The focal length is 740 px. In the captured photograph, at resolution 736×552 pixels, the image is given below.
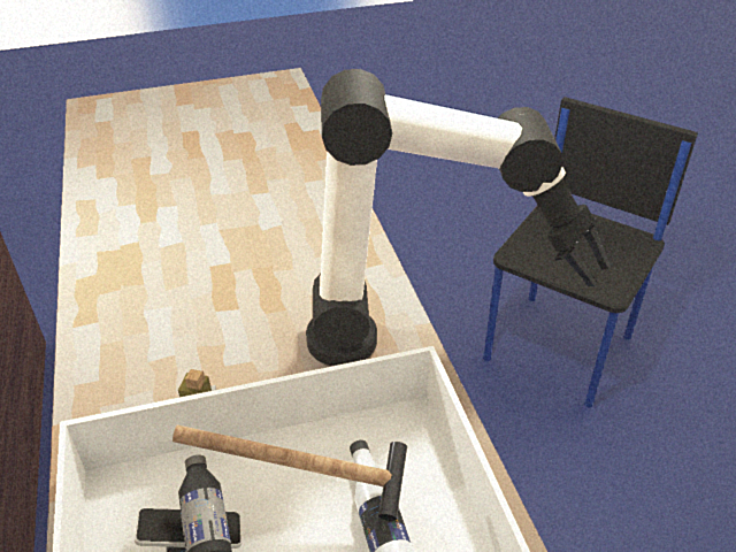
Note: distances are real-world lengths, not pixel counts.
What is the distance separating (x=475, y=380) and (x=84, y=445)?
164.9cm

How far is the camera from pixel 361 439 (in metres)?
1.247

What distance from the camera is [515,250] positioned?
240.9 cm

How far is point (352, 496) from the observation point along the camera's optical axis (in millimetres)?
1165

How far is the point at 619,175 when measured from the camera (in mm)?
2402

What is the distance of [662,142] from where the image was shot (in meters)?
2.257

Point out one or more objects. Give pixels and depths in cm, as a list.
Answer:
- bottle (202,510): 99.4 cm
- hammer (311,462): 107.5 cm

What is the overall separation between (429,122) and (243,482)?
25.06 inches

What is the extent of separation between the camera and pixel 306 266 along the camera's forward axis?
63.03 inches

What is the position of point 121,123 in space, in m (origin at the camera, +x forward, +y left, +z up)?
(2.088, 0.693, 0.428)

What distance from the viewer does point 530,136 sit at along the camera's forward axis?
1210 millimetres

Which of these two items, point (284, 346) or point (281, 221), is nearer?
point (284, 346)

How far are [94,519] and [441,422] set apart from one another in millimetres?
568

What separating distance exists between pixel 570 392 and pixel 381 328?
4.317 feet

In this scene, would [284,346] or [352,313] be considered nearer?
[352,313]

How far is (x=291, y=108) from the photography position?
214.4 cm

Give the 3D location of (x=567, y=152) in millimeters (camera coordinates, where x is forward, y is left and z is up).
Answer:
(2463, -659, 408)
